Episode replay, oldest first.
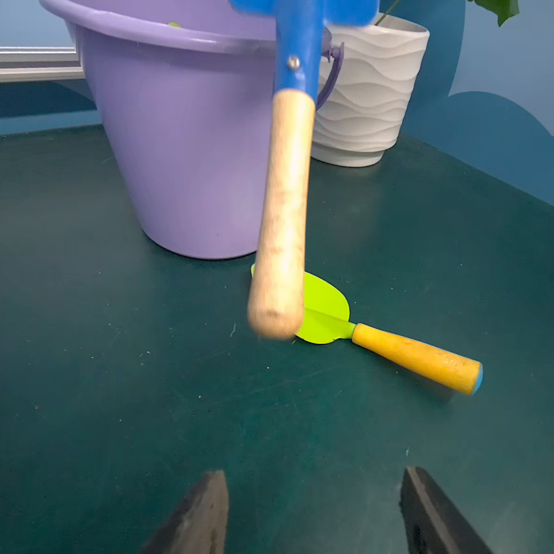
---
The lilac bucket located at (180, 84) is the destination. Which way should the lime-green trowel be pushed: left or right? left
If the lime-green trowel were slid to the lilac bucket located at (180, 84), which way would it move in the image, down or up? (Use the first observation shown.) up
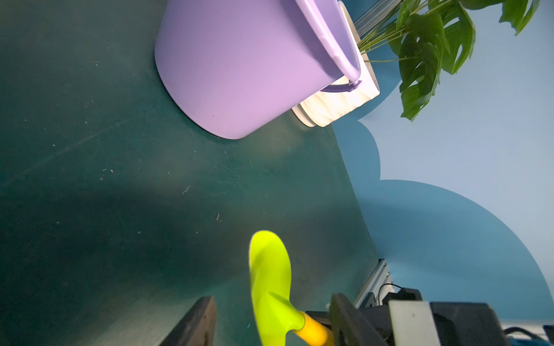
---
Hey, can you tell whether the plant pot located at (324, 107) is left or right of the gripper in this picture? right
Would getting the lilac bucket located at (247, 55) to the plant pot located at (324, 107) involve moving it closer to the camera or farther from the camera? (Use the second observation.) farther
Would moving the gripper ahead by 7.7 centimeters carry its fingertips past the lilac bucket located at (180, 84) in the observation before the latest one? no
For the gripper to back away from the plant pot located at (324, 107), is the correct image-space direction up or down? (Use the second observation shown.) down
